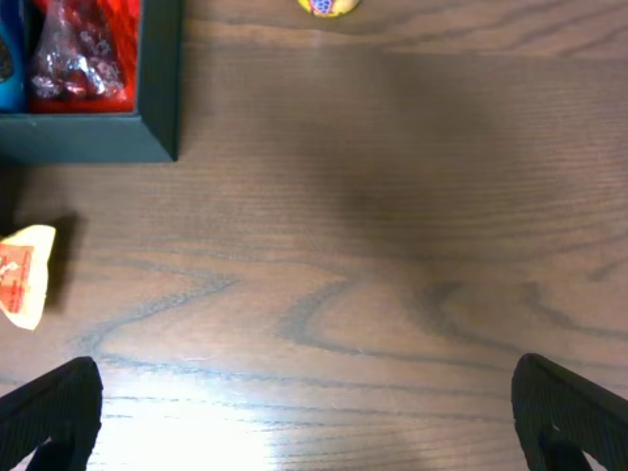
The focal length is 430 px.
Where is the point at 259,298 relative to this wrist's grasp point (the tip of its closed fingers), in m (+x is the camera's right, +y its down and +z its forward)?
(-0.035, 0.010, 0.201)

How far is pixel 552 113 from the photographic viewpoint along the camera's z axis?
33.5cm

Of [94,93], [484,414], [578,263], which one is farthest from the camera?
[578,263]

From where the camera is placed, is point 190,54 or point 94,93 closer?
point 94,93

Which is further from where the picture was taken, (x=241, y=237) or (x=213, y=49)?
(x=213, y=49)

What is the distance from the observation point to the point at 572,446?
7.6 centimetres

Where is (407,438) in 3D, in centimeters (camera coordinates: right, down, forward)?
(6.3, 13.7, 28.7)

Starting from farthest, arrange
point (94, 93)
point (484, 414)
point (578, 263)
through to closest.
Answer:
point (578, 263) → point (484, 414) → point (94, 93)

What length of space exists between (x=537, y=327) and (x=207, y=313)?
0.233 meters

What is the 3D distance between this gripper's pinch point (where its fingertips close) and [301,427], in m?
0.211

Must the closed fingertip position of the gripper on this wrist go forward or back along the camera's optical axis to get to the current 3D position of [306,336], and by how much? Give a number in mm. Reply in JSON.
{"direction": "forward", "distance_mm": 199}

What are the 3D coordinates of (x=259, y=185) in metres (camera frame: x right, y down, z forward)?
(-0.040, -0.037, 0.309)

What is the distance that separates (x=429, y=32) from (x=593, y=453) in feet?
1.113

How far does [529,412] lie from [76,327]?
28.5 centimetres

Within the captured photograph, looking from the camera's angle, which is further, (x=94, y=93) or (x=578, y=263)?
(x=578, y=263)

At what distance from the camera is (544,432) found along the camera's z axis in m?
0.082

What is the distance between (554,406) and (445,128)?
27.8 cm

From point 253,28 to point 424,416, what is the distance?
31.3cm

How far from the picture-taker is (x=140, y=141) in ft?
0.858

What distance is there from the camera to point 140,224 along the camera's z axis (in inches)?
11.73

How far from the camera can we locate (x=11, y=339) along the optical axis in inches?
10.98

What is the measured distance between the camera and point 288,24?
13.07 inches

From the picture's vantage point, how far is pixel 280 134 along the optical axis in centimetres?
31.7

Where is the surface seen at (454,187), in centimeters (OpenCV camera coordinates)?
(10.5, -3.6, 31.9)

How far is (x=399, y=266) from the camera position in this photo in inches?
12.07

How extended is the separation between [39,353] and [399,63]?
1.100 feet

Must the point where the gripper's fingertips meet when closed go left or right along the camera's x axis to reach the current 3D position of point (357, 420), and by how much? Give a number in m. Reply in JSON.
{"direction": "right", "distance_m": 0.033}
